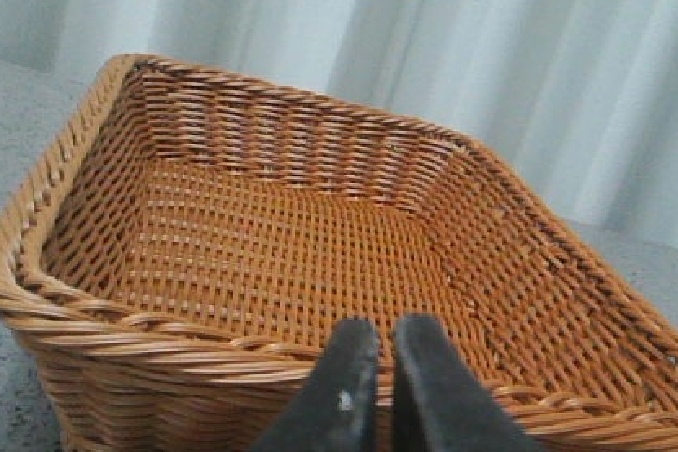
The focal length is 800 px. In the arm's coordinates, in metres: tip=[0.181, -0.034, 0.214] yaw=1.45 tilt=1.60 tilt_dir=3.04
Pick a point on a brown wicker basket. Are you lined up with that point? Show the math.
Brown wicker basket: at (269, 252)
Spot straight below the gripper: below the picture
Error right in the picture ≈ -0.019 m
Error up in the picture ≈ 0.267 m
Picture right, in the arm's axes = (cos(yaw), sin(yaw)) = (cos(1.45), sin(1.45)) = (0.121, 0.993)
Picture up, in the arm's axes = (-sin(yaw), cos(yaw)) = (-0.993, 0.121)
Move = error right · picture right + error up · picture up = -0.019 · (0.121, 0.993) + 0.267 · (-0.993, 0.121) = (-0.267, 0.013) m
Goal = tip + move = (0.181, -0.034) + (-0.267, 0.013) = (-0.086, -0.021) m
Length of the move = √((-0.267)² + 0.013²) = 0.267 m
Lined up (within 0.02 m)? 0.267 ≥ 0.02, so no
